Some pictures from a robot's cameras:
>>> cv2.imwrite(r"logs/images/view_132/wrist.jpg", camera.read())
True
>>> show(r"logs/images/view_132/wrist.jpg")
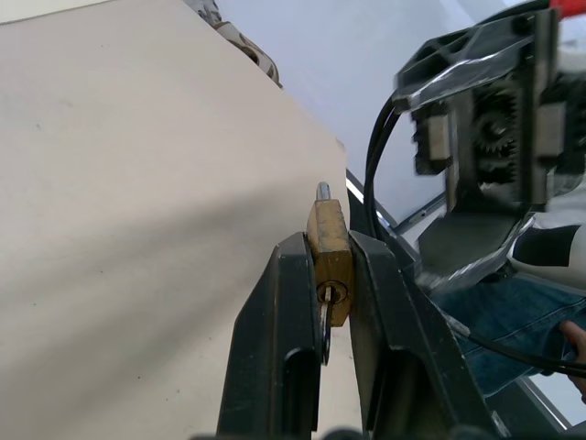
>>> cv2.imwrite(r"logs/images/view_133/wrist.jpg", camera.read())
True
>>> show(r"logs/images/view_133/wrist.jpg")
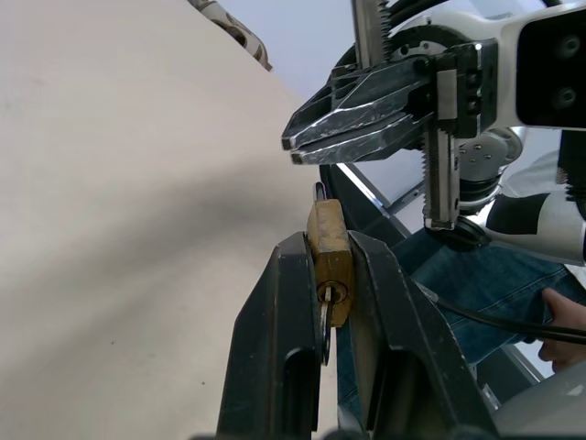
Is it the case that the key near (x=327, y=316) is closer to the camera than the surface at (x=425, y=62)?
yes
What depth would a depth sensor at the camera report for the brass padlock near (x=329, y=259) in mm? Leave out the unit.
86
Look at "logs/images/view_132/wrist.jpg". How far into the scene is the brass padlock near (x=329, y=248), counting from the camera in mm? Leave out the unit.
87
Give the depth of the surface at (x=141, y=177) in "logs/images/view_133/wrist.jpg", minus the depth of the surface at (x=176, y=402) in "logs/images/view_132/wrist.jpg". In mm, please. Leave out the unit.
83
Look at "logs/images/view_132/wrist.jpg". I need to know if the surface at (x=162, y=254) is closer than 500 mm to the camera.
yes
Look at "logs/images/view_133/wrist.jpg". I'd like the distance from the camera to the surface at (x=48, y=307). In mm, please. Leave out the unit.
182
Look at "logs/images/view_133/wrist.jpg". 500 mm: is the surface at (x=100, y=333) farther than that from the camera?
no
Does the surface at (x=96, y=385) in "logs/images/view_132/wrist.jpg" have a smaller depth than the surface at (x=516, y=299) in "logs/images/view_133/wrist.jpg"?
yes
